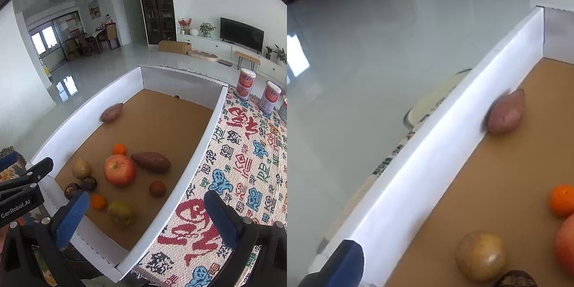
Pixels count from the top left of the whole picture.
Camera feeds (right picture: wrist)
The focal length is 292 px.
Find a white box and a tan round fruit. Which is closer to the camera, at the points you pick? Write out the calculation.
White box: pixel (425, 162), depth ~ 26.5 cm
Tan round fruit: pixel (480, 256), depth ~ 23.8 cm
Comparison: 23.8 < 26.5
Closer: tan round fruit
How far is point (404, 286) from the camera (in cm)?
26.5
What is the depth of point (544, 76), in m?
0.44
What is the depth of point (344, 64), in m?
1.70
